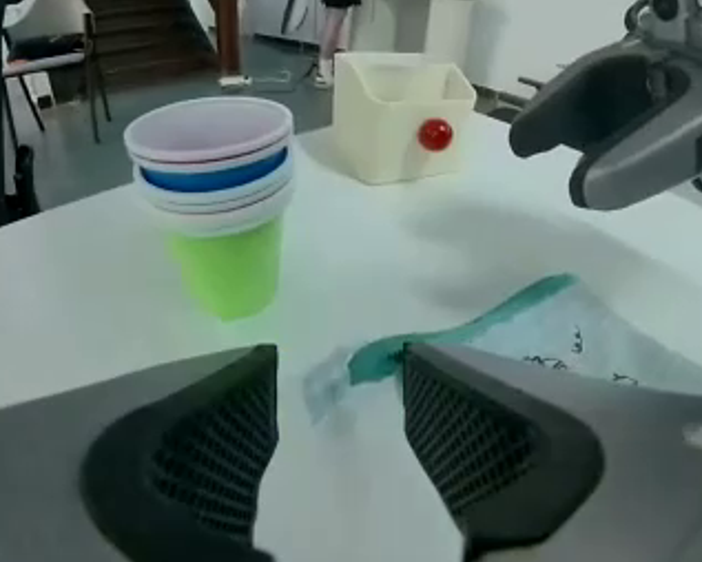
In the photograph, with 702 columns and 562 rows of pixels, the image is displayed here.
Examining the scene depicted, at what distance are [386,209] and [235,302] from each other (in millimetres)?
156

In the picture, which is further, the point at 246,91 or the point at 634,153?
the point at 246,91

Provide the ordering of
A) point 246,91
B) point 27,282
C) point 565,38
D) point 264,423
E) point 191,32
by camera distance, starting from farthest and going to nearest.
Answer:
point 191,32
point 246,91
point 565,38
point 27,282
point 264,423

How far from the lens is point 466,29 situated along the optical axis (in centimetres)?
180.3

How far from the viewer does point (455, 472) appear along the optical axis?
0.282 ft

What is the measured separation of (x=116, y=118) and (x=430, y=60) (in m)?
2.101

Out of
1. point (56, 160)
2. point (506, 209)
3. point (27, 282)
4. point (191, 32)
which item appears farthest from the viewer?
point (191, 32)

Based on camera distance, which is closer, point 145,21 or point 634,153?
point 634,153

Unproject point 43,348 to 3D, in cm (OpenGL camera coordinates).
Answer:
(-17.9, -5.2, -16.0)

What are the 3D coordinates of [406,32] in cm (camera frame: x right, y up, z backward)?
(49.9, 203.7, -224.1)

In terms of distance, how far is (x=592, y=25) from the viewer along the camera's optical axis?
1.404m

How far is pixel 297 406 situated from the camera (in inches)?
6.47

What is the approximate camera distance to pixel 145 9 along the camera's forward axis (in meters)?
2.126

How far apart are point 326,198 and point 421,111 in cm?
11.7

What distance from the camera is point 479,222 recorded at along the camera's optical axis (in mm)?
274

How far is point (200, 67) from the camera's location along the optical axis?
2.424m

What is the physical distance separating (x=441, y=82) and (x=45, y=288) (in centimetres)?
40.9

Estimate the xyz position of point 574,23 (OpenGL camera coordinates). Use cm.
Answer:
(147.6, 151.6, -146.7)

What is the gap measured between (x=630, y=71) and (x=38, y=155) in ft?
6.954

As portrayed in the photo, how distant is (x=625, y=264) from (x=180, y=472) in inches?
12.31

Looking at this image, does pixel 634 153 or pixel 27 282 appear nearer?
pixel 634 153

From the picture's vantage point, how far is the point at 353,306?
0.684 feet

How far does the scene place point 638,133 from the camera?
4.34 inches
